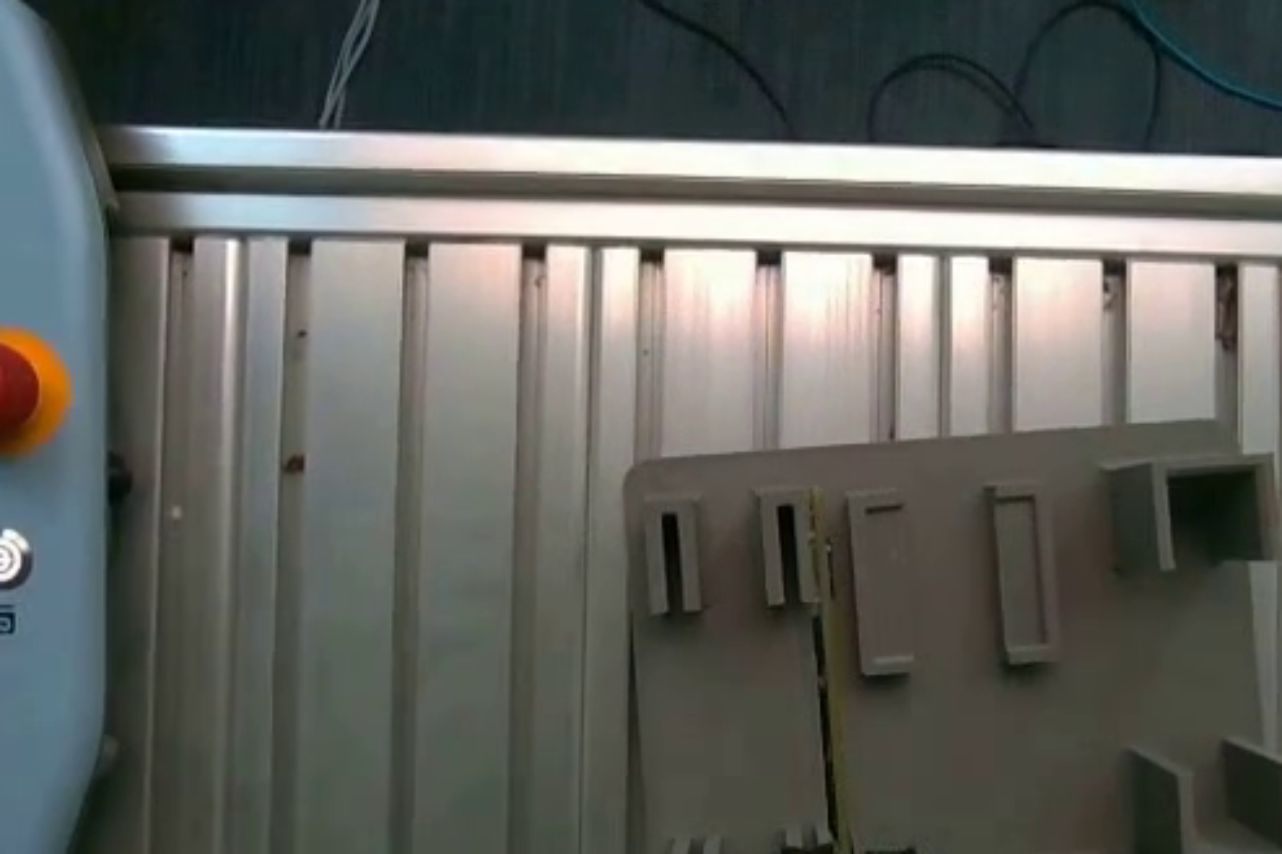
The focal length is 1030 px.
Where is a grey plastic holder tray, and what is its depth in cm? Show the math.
Pixel: (1054, 730)
Opposite edges: (637, 715), (1257, 697)
Span in the image = √((1257 - 637)² + (715 - 697)²) = 620 px
Real span ≈ 20.7 cm
Distance from the camera = focal length × real span / span in the image = 1030 × 20.7 / 620 = 34.4 cm
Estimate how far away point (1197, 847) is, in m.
0.32
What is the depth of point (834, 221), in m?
0.35
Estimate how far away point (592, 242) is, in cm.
35.1
